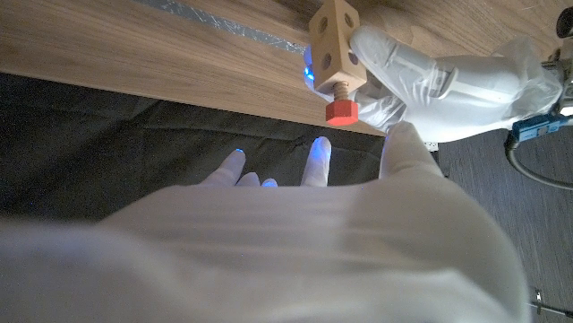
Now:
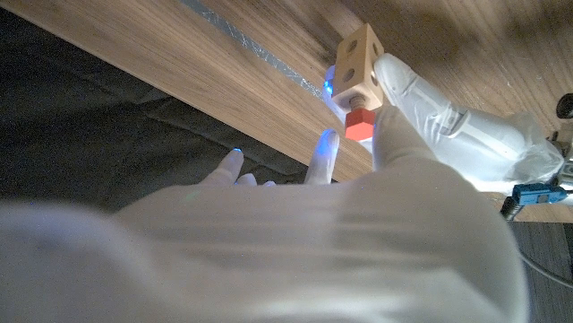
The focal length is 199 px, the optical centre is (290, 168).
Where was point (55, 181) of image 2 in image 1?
[91, 215]
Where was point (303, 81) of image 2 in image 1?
[288, 44]
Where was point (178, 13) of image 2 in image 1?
[138, 15]
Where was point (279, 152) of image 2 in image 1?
[281, 121]
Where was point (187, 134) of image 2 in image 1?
[188, 132]
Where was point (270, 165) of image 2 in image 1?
[275, 135]
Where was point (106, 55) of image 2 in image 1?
[82, 80]
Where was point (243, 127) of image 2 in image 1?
[239, 108]
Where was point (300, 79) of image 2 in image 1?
[284, 43]
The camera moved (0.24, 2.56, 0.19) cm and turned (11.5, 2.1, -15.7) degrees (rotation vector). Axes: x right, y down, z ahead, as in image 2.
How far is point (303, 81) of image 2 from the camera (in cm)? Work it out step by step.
In image 1: (288, 44)
Lens distortion: small, but non-square pixels can throw off triangulation
Estimated depth ≈ 31.5 cm
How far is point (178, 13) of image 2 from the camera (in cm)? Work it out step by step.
In image 1: (138, 15)
Lens distortion: small, but non-square pixels can throw off triangulation
Estimated depth ≈ 26.1 cm
